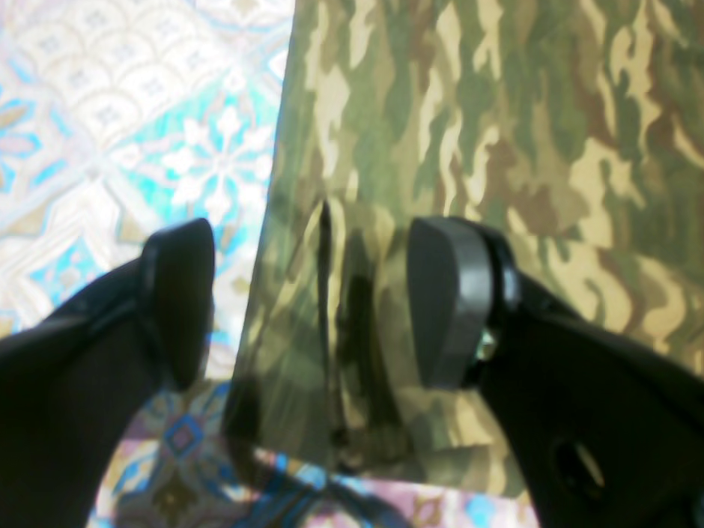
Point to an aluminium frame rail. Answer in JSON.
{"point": null}
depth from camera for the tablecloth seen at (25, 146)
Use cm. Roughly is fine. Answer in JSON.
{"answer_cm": 20}
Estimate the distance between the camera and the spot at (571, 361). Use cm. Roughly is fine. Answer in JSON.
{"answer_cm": 7}
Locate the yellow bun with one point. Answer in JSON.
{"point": null}
